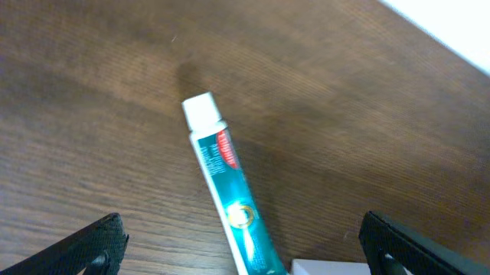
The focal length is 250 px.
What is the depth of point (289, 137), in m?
0.183
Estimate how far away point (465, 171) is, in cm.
25.0
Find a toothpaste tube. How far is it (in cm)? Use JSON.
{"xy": [256, 257], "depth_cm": 16.0}
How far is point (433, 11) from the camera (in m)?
0.209
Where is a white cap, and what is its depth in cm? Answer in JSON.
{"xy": [201, 111], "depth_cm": 14.4}
